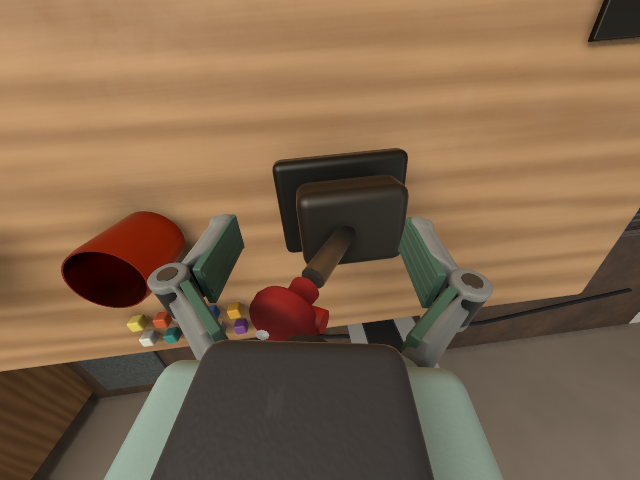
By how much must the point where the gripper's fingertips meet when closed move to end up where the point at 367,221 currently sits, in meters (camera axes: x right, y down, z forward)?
(0.037, -0.010, 0.043)

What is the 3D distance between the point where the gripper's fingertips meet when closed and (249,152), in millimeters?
173

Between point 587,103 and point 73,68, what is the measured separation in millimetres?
542

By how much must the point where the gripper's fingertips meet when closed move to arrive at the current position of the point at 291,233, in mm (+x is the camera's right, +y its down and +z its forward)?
(-30, -2, 102)

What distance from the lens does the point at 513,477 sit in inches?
48.30

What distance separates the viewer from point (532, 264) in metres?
0.388

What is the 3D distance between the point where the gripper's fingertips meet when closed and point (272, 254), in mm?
206

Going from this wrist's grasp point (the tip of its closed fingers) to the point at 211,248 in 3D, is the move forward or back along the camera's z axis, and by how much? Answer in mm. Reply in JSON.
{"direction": "back", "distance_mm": 30}

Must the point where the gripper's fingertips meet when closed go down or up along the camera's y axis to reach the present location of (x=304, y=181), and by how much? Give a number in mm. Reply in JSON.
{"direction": "up", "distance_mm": 50}

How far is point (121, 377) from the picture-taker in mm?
1624

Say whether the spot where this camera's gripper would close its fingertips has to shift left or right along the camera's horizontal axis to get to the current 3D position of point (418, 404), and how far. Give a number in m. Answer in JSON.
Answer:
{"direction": "right", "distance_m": 0.020}

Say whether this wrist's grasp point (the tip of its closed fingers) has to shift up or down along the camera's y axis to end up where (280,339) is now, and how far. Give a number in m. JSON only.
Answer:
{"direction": "down", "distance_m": 0.054}

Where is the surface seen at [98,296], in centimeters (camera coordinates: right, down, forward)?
(-23.4, 6.0, 23.9)

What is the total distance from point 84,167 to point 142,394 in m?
2.272

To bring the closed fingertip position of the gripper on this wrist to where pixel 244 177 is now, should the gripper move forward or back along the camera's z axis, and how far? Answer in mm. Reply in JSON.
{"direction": "forward", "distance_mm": 134}

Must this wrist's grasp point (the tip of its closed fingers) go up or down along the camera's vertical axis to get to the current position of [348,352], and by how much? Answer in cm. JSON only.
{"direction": "down", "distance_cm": 2.2}

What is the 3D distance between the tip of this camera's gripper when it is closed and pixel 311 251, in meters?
0.056

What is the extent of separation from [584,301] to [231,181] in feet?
8.415

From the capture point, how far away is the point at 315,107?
24.1 centimetres

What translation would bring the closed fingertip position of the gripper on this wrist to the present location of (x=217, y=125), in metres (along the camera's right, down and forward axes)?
(-0.109, -0.117, 0.104)
